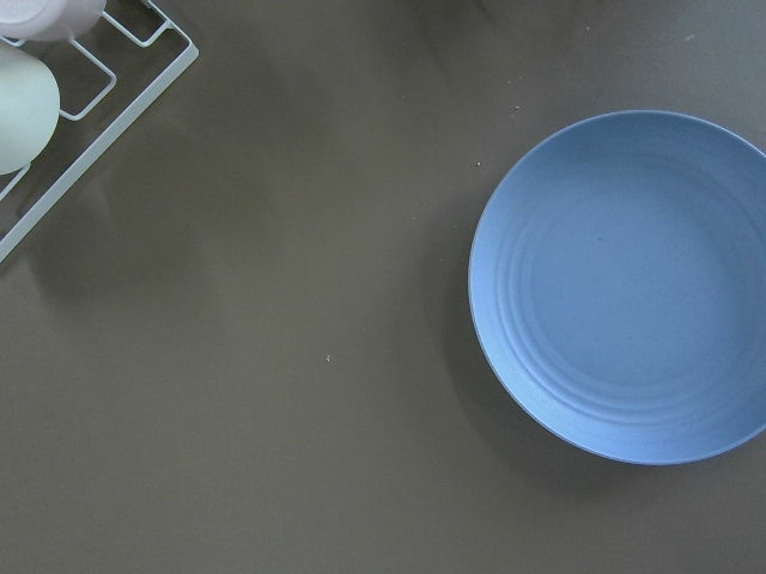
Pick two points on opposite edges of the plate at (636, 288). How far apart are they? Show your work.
Physical span: about 22.3 cm
Opposite edges: (616, 113), (616, 459)
Span in pixels = 459 - 113 = 346 px
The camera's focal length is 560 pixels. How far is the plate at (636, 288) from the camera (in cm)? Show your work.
Distance = focal length * physical span / span in pixels = 560 * 22.3 / 346 = 36.1 cm
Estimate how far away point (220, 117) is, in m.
0.407
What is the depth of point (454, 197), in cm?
39.3
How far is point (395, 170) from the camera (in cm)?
39.7
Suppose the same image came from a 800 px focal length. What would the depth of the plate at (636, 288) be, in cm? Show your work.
Distance = focal length * physical span / span in pixels = 800 * 22.3 / 346 = 51.6 cm
